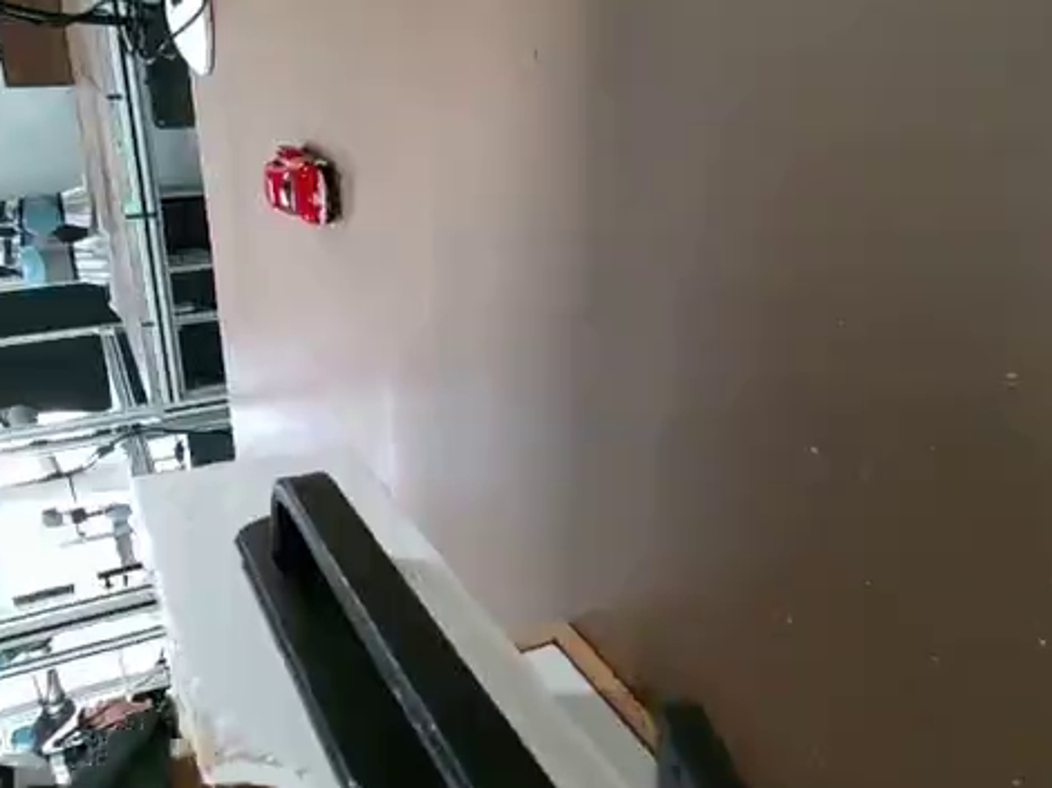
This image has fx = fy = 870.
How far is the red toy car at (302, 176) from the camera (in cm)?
68.4
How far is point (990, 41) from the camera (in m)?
0.192
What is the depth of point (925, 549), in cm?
23.2
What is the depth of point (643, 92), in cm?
30.5
